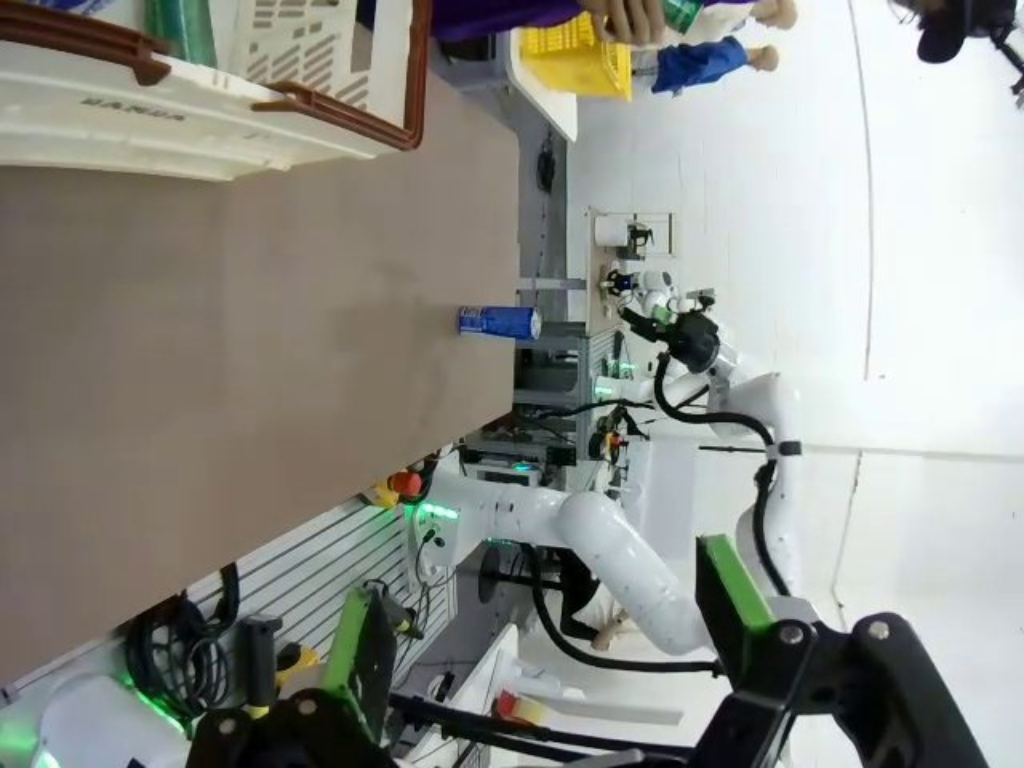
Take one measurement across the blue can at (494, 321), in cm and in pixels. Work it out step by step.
Physical span ≈ 13.6 cm
Edges: (459, 320), (541, 323)
Span in the image = √((541 − 459)² + (323 − 320)²) = 82 px
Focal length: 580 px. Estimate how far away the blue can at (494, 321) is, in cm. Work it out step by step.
Distance from the camera = focal length × physical span / span in the image = 580 × 13.6 / 82 = 96.2 cm
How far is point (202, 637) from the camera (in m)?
0.56
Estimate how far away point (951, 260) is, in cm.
327.2
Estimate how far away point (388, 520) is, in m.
1.02
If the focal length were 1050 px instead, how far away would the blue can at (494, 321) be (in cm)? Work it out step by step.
Distance from the camera = focal length × physical span / span in the image = 1050 × 13.6 / 82 = 174.1 cm
